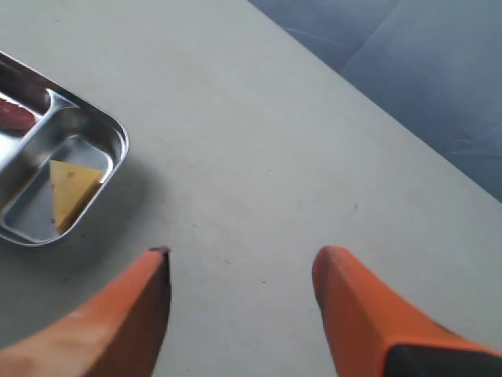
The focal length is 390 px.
The scene depth at the yellow-orange cheese is 15.4 inches.
